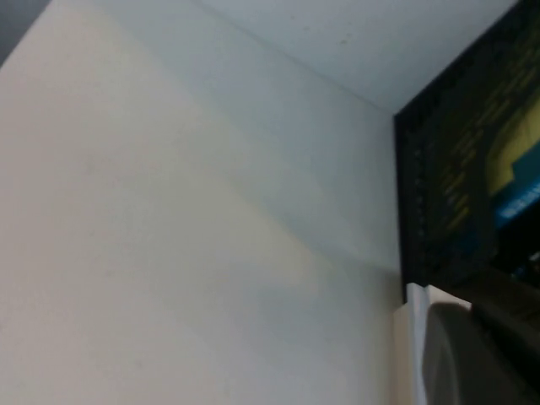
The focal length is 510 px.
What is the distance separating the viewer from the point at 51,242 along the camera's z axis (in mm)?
313

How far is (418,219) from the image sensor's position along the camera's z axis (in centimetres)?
48.9

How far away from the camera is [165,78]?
44.1cm

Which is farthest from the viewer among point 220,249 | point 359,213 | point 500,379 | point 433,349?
point 359,213

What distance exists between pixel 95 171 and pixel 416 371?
0.264 metres

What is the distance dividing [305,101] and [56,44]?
24.6 centimetres

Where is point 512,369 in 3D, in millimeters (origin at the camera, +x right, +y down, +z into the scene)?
(40, 25, 84)

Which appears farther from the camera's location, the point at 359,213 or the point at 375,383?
the point at 359,213

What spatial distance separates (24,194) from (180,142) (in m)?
0.132

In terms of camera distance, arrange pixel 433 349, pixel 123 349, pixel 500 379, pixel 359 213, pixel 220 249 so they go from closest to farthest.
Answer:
1. pixel 500 379
2. pixel 433 349
3. pixel 123 349
4. pixel 220 249
5. pixel 359 213

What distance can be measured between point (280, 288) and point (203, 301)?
0.067 meters

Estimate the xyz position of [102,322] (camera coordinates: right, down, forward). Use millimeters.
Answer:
(-97, 65, 305)

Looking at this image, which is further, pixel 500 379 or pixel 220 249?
pixel 220 249

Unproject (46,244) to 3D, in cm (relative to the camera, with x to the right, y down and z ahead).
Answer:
(-13.3, 1.8, 31.1)

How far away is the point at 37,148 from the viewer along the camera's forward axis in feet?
1.117

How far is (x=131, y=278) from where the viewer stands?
329mm

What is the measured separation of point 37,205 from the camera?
320mm

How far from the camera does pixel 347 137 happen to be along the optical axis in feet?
1.784

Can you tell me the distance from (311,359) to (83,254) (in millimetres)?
176

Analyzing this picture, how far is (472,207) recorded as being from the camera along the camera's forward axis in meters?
0.435

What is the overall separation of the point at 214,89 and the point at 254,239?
6.02 inches

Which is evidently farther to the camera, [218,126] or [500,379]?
[218,126]

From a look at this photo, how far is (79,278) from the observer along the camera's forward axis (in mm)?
311
